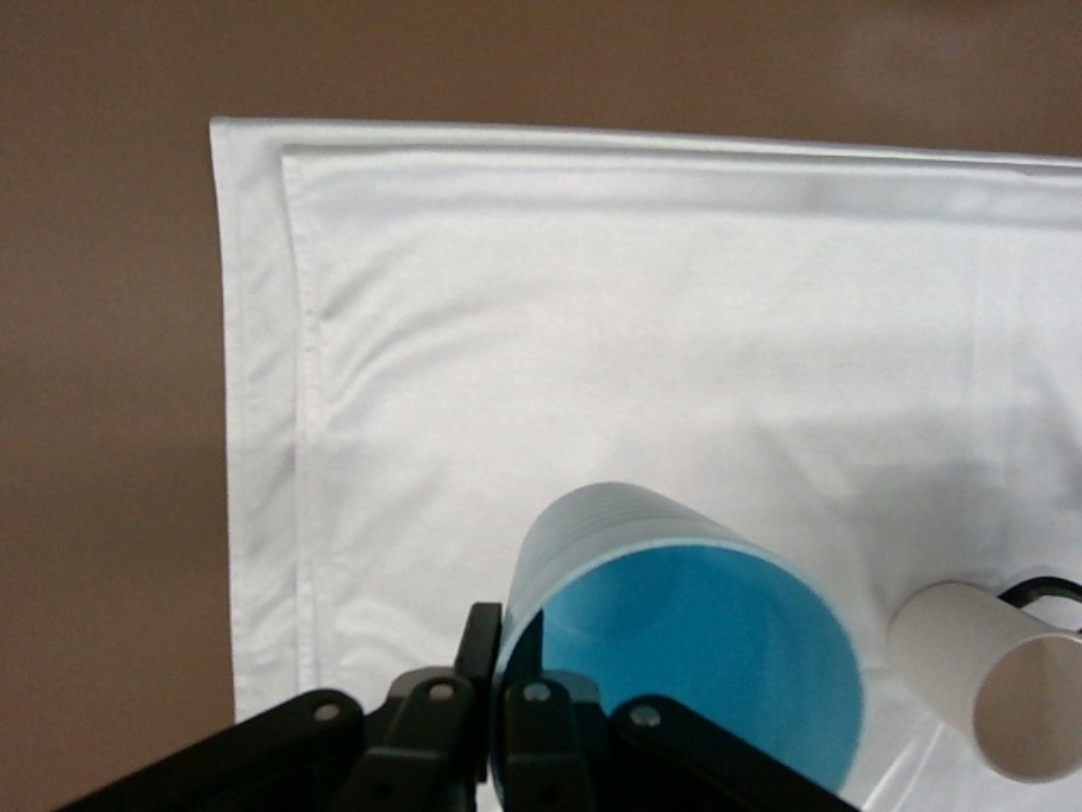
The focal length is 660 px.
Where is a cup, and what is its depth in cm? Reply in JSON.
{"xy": [989, 667], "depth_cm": 36.2}
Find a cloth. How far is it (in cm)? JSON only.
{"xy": [817, 342], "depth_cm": 42.5}
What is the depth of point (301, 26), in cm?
37.9
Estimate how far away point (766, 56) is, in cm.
40.2
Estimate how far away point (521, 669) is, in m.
0.131
